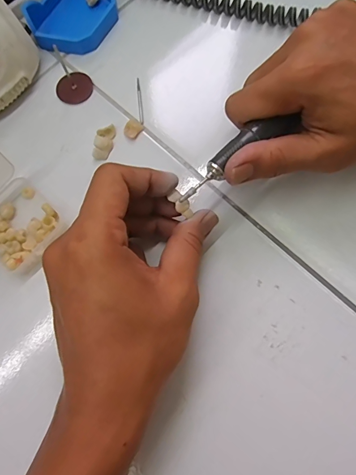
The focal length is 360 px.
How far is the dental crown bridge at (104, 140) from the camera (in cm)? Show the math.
Edges: (108, 125), (101, 161)
Real span ≈ 2.8 cm
Span in pixels = √((108 - 101)² + (161 - 125)²) = 37 px
Distance from the camera = focal length × real span / span in pixels = 360 × 2.8 / 37 = 27.2 cm
